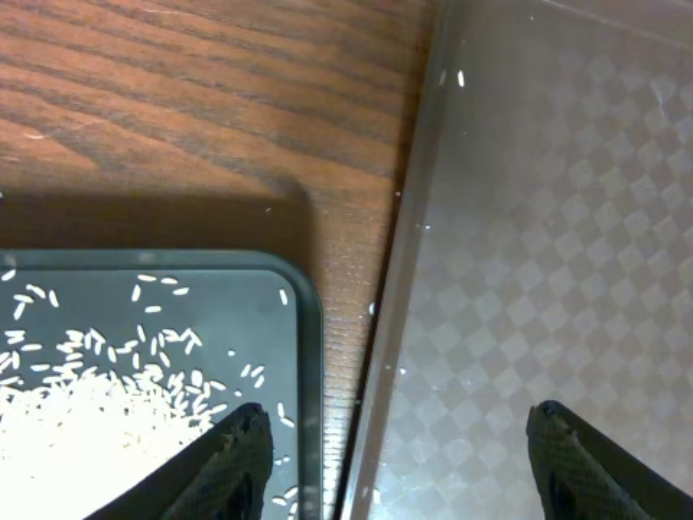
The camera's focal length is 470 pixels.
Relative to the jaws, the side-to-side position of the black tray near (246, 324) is 65 mm to the left.
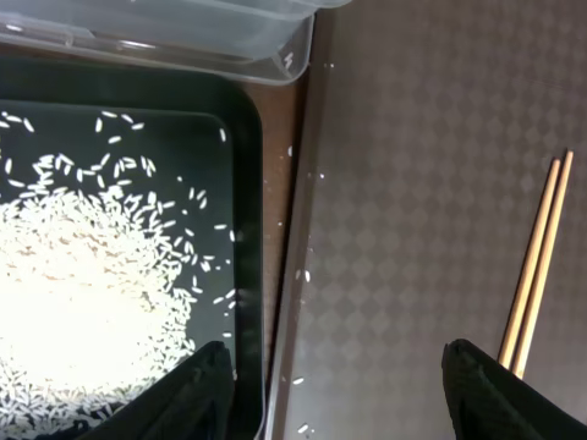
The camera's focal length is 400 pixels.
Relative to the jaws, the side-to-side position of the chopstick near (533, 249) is 150 mm to the right.
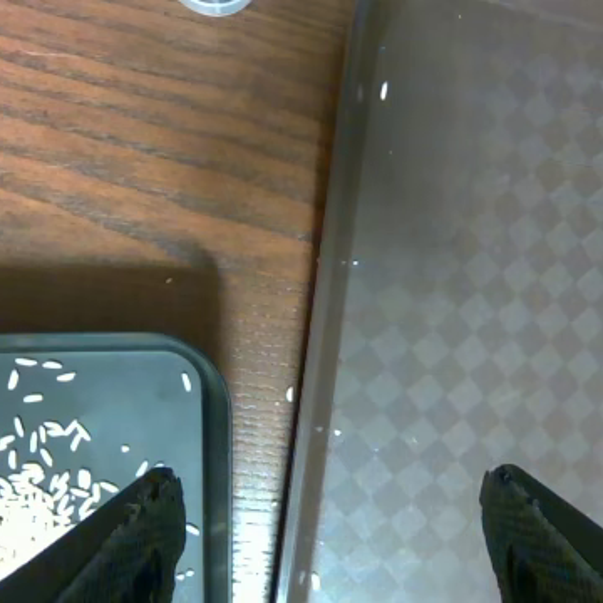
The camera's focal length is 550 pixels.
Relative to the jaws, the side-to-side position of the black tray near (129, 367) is 73 mm to the left.
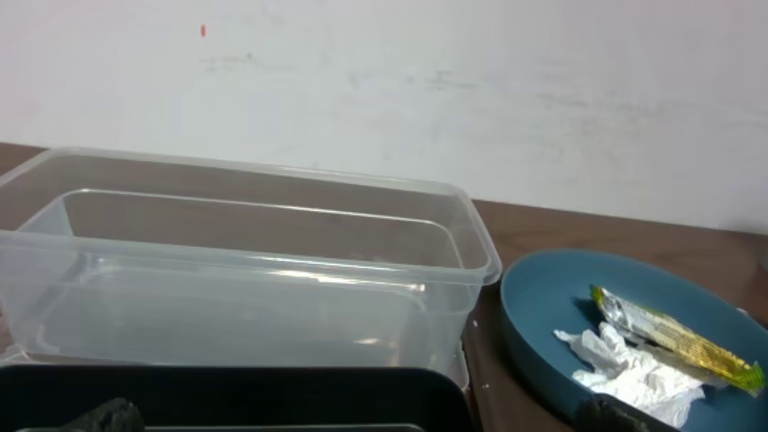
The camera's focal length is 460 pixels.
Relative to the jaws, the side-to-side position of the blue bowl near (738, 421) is 245 mm to the right.
